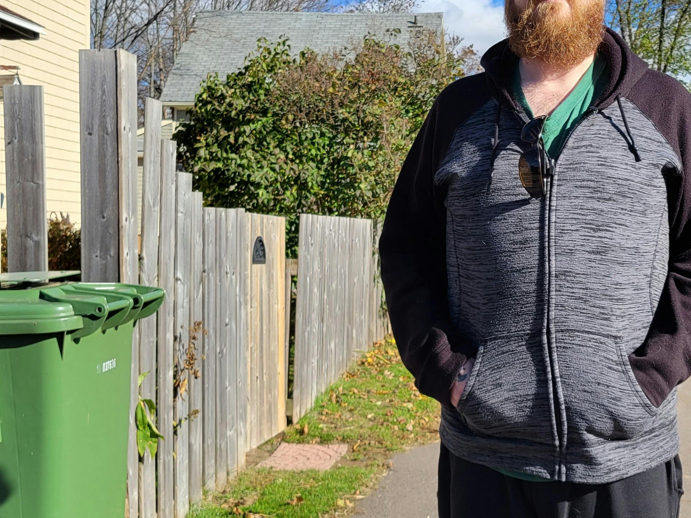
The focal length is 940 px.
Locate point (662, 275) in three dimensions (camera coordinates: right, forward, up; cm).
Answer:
(77, 228, -4)

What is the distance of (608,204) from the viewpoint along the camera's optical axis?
217 centimetres

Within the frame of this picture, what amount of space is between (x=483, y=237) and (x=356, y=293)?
730 centimetres

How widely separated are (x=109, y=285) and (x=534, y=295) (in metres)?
1.89

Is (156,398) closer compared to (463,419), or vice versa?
(463,419)

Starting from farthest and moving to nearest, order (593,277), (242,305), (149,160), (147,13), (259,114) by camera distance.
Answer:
(147,13)
(259,114)
(242,305)
(149,160)
(593,277)

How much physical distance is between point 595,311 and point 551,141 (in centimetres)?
42

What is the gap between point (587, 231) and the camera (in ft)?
7.09

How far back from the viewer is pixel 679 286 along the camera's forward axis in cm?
228

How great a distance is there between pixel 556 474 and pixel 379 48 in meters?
11.6

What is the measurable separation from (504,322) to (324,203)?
854cm

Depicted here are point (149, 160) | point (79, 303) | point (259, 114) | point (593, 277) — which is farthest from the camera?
point (259, 114)

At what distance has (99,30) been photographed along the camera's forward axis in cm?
3369

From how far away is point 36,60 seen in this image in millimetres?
12805

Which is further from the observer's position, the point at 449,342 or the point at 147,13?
the point at 147,13

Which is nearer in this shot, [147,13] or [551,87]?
[551,87]

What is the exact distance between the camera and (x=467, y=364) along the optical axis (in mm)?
2220

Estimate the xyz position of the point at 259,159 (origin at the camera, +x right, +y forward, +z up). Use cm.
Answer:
(-95, 1029, 109)

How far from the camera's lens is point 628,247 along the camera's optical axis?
2.18 meters

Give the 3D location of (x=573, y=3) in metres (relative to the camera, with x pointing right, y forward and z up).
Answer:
(0.56, 2.31, 0.62)

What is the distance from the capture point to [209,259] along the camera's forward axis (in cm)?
517

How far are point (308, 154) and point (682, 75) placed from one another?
37.2m

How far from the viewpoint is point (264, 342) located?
6484 mm
